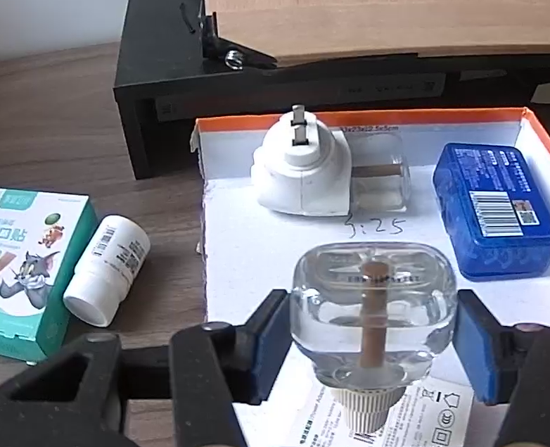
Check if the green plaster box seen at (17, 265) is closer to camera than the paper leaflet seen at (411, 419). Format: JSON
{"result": false}
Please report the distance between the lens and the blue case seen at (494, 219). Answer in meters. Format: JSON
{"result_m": 0.28}
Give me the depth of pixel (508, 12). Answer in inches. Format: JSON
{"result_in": 12}
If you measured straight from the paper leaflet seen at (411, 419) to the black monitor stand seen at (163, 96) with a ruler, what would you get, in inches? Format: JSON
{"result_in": 9}
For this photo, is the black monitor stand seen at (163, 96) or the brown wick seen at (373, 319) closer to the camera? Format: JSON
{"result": "brown wick"}
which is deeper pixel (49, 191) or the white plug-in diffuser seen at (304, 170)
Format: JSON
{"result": "pixel (49, 191)"}
